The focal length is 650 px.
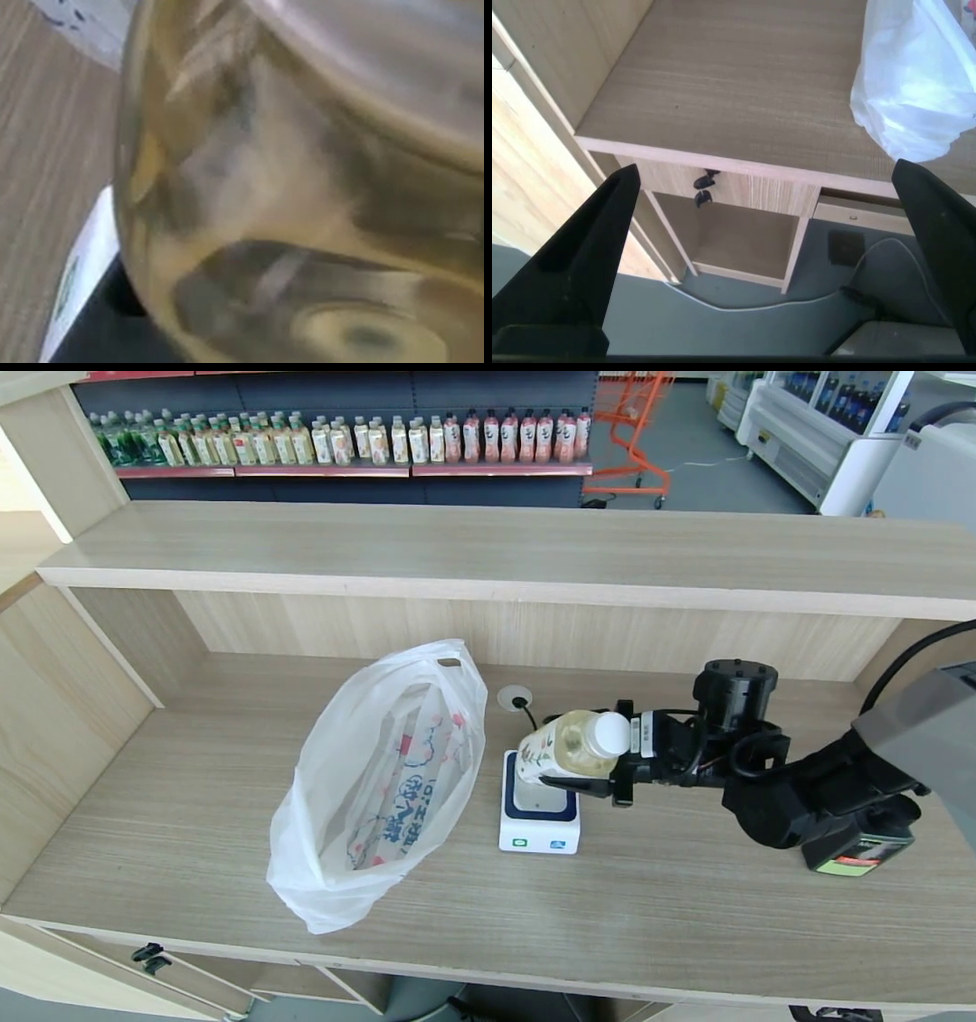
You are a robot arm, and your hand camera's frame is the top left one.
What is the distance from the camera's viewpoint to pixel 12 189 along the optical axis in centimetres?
25.2

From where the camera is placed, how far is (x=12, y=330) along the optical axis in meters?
0.222

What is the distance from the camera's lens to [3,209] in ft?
0.808

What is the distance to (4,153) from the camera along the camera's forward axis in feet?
0.855

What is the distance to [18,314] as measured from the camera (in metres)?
0.225

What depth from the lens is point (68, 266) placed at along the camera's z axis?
0.237 metres

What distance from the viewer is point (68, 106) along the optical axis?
28.4 centimetres

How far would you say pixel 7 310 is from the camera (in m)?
0.225
